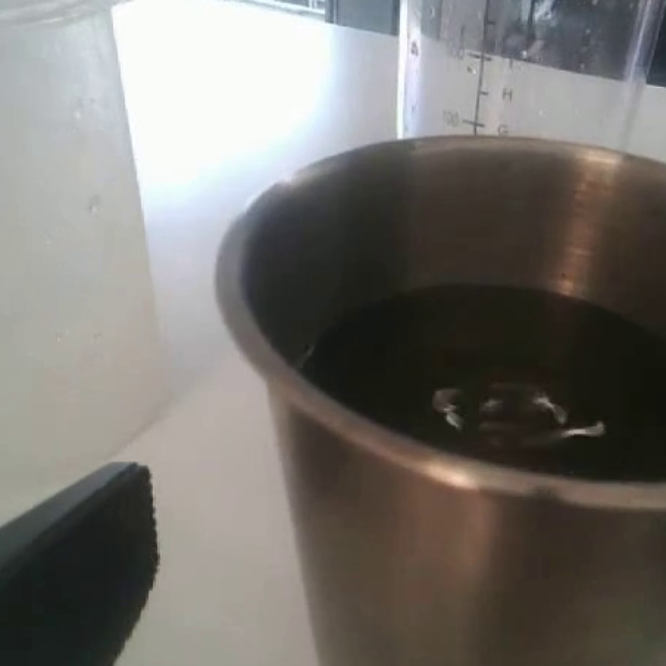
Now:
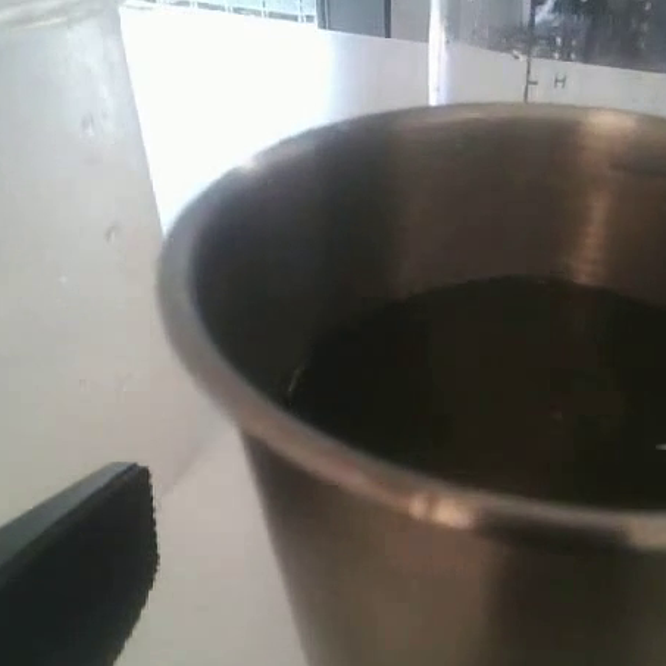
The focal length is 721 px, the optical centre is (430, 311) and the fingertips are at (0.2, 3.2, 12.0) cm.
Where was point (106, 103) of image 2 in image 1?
[96, 90]
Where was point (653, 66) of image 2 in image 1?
[606, 82]
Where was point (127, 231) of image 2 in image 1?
[109, 203]
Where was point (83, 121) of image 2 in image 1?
[73, 105]
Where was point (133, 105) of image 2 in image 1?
[121, 92]
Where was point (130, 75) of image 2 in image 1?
[119, 67]
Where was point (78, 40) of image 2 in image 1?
[74, 36]
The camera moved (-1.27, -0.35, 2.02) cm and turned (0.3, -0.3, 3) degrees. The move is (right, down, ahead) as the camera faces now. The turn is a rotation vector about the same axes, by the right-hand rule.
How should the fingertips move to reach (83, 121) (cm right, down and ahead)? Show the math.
Same point in image 1: (73, 105)
Lens distortion: small, but there's too little parallax to triangulate reliably
Estimated depth ≈ 15.0 cm
Right of the camera = (x − centre x) × depth ÷ focal length = (83 − 430) × 15.0 ÷ 721 = -7.2 cm
Down from the camera = (y − centre y) × depth ÷ focal length = (121 − 311) × 15.0 ÷ 721 = -4.0 cm
Offset = (right, down, depth) − fingertips = (-7.2, -4.0, 15.0) − (0.2, 3.2, 12.0) = (-7.4, -7.2, 3.0) cm
Is that point where the fingertips would close? no
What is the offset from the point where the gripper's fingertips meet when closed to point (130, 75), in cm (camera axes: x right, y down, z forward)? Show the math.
Same point in image 1: (119, 67)
Lens distortion: small, but there's too little parallax to triangulate reliably
Estimated depth ≈ 16.6 cm
Right of the camera = (x − centre x) × depth ÷ focal length = (130 − 430) × 16.6 ÷ 721 = -6.9 cm
Down from the camera = (y − centre y) × depth ÷ focal length = (75 − 311) × 16.6 ÷ 721 = -5.4 cm
Offset = (right, down, depth) − fingertips = (-6.9, -5.4, 16.6) − (0.2, 3.2, 12.0) = (-7.1, -8.6, 4.6) cm
Is that point where the fingertips would close? no
